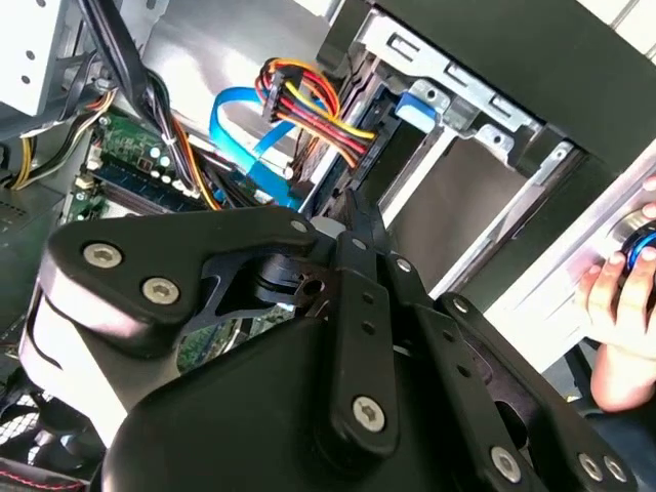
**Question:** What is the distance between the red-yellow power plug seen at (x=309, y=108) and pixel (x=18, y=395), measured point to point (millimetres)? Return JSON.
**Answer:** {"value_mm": 355}

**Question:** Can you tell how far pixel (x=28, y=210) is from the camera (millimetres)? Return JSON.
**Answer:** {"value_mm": 316}

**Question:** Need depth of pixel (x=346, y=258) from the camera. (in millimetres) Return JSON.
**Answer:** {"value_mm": 116}

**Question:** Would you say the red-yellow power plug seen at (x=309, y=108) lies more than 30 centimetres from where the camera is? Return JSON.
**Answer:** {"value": false}

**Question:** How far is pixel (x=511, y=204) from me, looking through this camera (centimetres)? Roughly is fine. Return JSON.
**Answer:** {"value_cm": 18}

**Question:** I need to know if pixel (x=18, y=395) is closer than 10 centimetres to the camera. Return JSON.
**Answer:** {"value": false}

